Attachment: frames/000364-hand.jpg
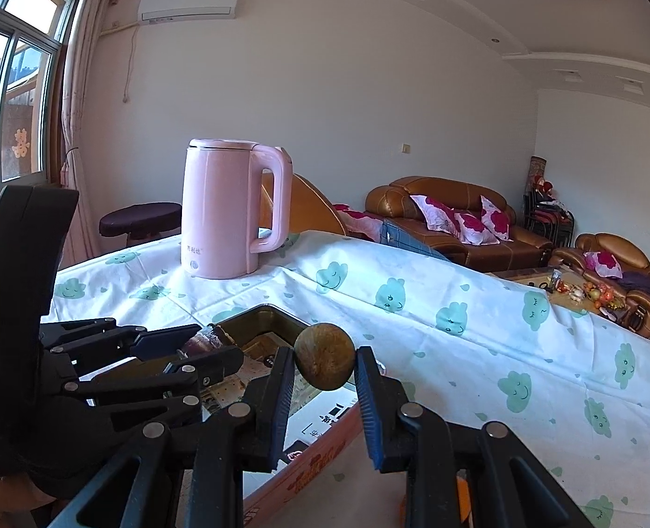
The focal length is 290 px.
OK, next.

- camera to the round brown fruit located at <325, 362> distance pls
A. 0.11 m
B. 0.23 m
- A.
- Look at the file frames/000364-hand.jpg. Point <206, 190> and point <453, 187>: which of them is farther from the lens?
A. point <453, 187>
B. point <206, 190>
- A.
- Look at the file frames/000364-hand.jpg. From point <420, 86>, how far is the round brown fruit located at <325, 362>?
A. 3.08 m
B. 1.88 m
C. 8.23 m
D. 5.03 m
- A.
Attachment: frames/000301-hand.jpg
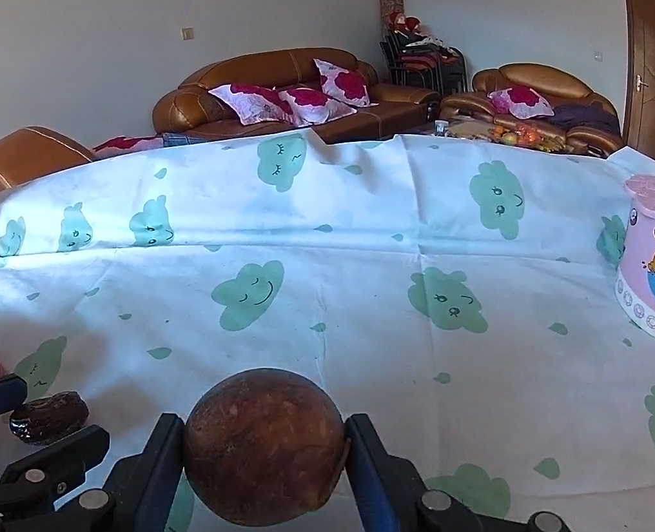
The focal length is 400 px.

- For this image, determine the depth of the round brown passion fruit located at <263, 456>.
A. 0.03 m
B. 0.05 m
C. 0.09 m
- C.
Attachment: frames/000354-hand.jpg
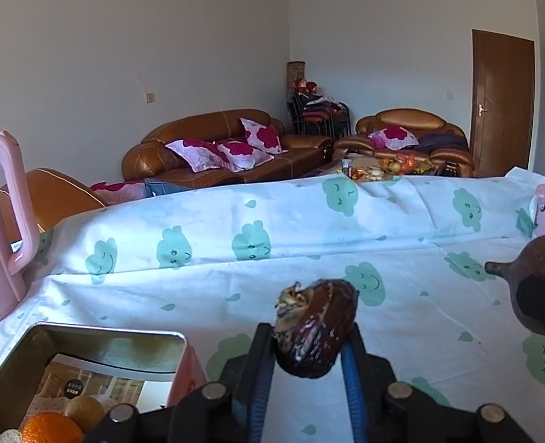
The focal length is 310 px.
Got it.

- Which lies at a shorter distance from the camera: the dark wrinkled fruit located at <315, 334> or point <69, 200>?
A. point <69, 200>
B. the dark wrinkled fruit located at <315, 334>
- B.
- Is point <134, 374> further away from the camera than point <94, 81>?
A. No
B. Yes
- A.
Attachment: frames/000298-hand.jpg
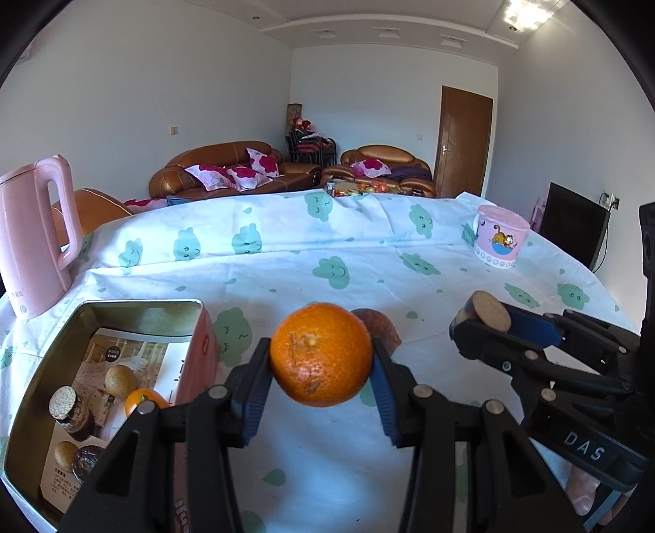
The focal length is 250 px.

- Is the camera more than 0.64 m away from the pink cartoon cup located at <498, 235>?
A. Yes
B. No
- B.
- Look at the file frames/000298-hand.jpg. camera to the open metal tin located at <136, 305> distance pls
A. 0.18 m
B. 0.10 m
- A.
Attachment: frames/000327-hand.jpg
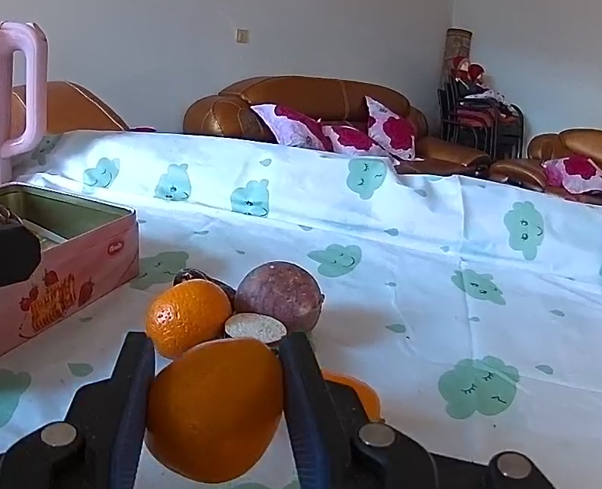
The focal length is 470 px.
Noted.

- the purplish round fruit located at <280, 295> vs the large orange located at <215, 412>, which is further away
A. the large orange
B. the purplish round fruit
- B.
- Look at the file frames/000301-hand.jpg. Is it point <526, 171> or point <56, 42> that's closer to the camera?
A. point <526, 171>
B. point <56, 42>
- A.
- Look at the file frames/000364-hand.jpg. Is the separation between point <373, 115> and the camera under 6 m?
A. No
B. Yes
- B.
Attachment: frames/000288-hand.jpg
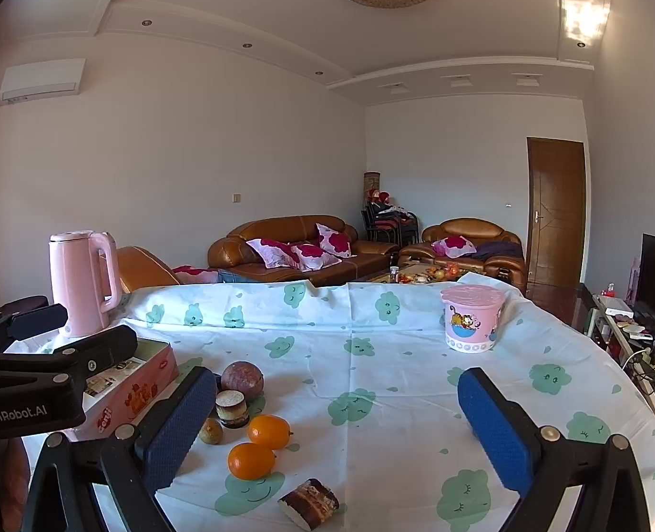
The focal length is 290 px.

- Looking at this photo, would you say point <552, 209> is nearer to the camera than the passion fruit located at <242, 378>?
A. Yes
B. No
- B.
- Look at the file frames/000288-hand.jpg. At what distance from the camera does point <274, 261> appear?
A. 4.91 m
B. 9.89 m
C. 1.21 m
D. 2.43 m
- D.
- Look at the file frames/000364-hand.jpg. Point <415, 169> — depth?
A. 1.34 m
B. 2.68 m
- B.
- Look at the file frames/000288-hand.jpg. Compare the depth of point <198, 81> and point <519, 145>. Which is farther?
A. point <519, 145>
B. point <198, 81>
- A.
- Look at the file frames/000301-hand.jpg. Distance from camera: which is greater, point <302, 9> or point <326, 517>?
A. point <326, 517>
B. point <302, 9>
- B.
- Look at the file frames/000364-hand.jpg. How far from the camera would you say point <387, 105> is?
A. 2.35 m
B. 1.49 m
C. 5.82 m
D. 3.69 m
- A.
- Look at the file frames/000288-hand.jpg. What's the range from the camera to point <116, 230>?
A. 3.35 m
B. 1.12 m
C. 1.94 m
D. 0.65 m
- C.
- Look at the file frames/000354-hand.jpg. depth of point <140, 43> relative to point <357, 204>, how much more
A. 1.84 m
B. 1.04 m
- A.
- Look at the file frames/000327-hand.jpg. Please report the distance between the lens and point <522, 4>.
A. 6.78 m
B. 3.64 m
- B.
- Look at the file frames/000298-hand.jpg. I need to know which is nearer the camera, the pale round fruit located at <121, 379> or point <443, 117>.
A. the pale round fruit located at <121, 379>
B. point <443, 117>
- A.
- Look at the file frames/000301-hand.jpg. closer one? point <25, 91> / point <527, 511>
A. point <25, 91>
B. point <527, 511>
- B.
